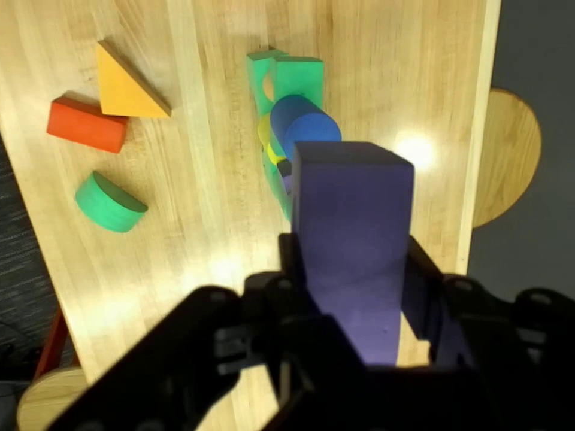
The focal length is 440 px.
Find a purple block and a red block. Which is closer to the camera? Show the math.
Purple block: at (353, 178), depth: about 14.9 cm
Red block: at (79, 123), depth: about 47.1 cm
Depths: 14.9 < 47.1
Closer: purple block
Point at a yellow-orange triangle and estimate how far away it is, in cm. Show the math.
Position in the image: (129, 99)
Edges: (102, 111), (137, 76)
Span in pixels = sqrt((137 - 102)^2 + (111 - 76)^2) = 49 px
True span: about 5.3 cm
Depth = focal length * true span / span in pixels = 440 * 5.3 / 49 = 47.6 cm
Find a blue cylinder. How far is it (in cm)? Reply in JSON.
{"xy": [300, 121], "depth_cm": 27.5}
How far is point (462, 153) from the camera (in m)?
0.614
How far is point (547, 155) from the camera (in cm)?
145.6
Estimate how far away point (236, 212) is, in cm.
58.6
